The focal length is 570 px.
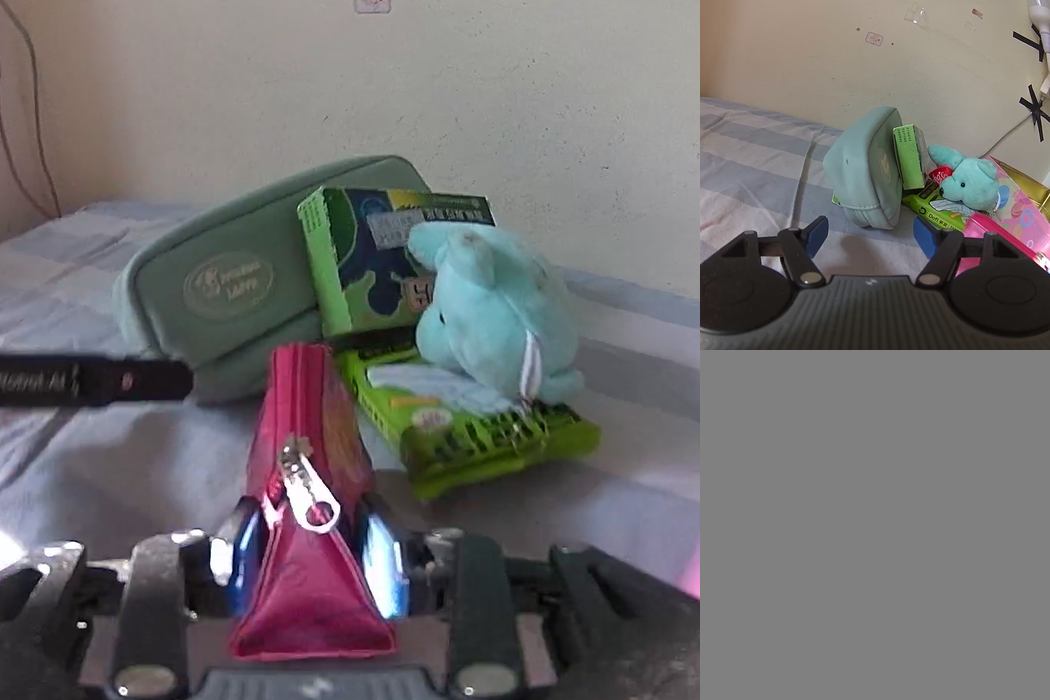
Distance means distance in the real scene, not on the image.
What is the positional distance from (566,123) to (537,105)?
2.5cm

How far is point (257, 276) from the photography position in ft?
0.92

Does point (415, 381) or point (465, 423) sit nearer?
point (465, 423)

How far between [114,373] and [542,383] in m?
0.15

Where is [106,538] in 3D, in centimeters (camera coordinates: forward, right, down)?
(19.9, -9.3, 7.2)

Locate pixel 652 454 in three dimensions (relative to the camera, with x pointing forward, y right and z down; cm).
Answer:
(23.1, 13.6, 4.5)

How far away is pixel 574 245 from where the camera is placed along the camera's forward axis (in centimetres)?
42.4

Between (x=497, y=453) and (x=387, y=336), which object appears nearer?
(x=497, y=453)

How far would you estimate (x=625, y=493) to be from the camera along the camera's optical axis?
0.21 meters

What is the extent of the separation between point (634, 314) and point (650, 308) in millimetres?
23

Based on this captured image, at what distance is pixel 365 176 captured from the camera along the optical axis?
31.7cm

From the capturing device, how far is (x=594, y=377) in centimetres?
28.5

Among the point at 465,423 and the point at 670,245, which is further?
the point at 670,245

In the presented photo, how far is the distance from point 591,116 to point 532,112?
0.148 feet

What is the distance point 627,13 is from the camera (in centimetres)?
31.7

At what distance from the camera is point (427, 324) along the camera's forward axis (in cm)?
24.6

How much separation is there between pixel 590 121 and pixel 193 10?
38.2 centimetres

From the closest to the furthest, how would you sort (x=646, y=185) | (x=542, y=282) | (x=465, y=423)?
1. (x=542, y=282)
2. (x=465, y=423)
3. (x=646, y=185)

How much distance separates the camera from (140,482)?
0.743 feet

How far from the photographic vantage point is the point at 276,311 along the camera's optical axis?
27.9cm

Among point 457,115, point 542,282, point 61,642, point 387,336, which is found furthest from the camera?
point 457,115

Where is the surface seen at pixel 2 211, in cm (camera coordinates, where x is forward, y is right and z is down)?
(71.3, -49.8, -20.7)

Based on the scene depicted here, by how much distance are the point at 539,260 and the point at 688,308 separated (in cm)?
23.8
